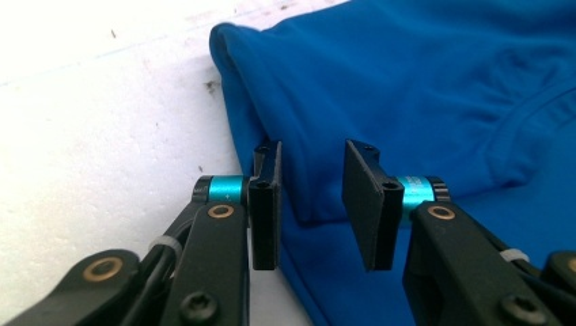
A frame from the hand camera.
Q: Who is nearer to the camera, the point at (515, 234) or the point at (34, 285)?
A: The point at (34, 285)
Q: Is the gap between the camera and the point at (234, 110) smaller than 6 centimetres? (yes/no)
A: No
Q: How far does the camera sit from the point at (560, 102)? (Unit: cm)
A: 17.1 centimetres
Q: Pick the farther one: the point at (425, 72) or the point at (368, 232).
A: The point at (425, 72)
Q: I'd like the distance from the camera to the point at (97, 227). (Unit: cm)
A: 10.4 centimetres
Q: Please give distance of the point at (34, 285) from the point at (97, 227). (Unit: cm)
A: 2.3 centimetres
